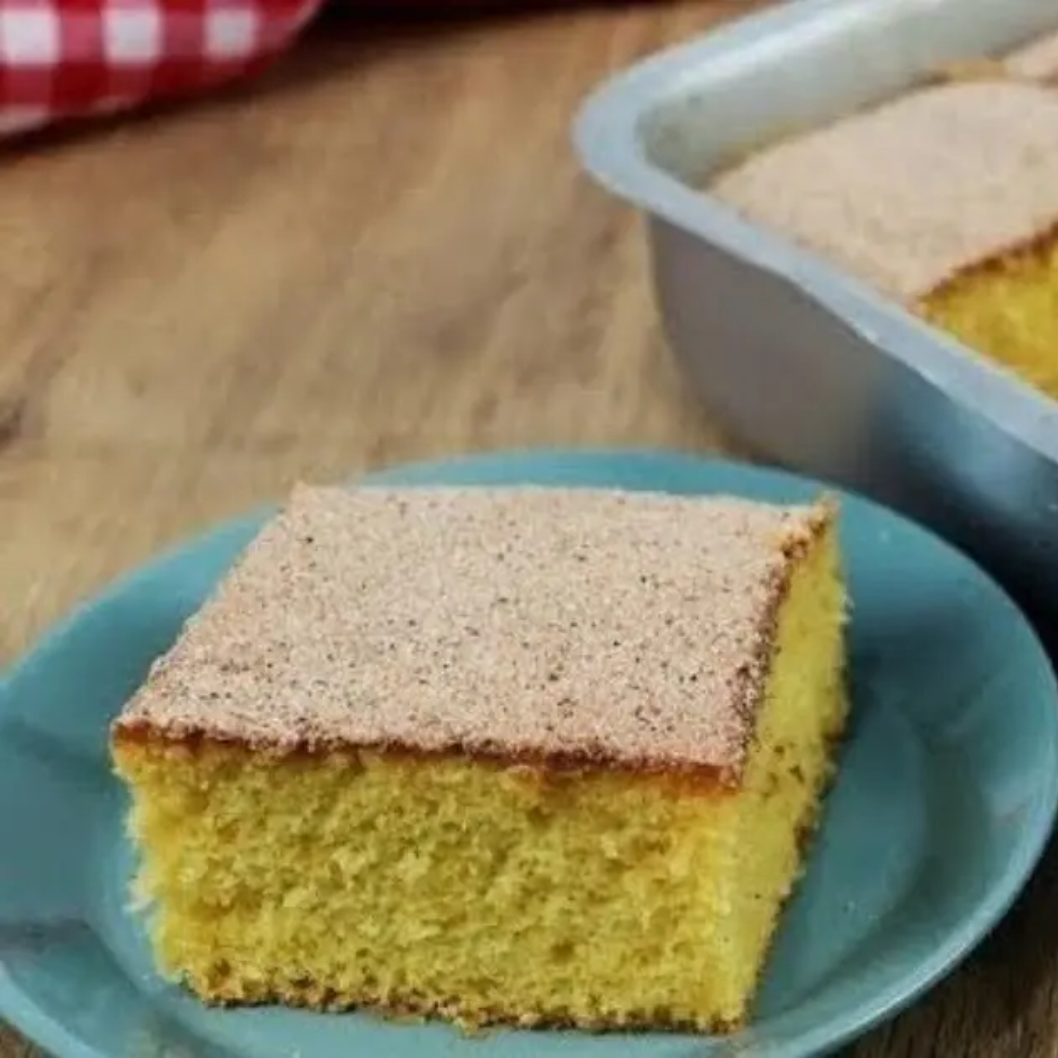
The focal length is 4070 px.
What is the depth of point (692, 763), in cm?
52.4
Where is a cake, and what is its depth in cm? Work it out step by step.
Location: (492, 754)
Endpoints: (130, 820), (843, 687)
Size in pixels = √((843 − 130)² + (820 − 687)²) = 725 px
True size ≈ 9.7 cm
Depth = focal length × true size / size in pixels = 4070 × 9.7 / 725 = 54.5 cm
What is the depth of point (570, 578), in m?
0.563
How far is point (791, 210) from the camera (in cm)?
66.9
